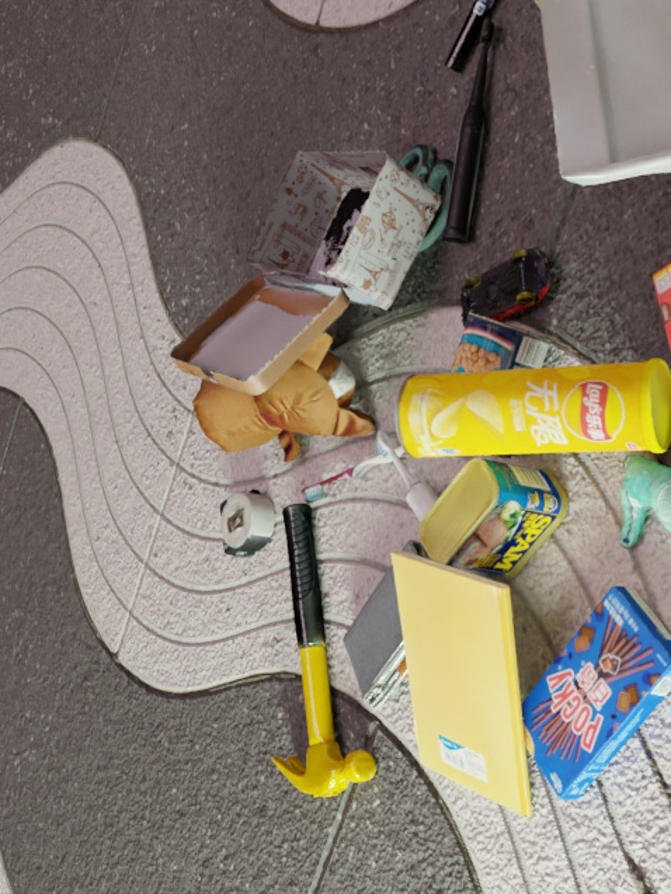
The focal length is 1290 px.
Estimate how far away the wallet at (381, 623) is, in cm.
119.2
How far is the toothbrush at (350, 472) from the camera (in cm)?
128.6
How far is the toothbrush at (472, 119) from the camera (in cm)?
121.2
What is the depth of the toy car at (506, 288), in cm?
114.2
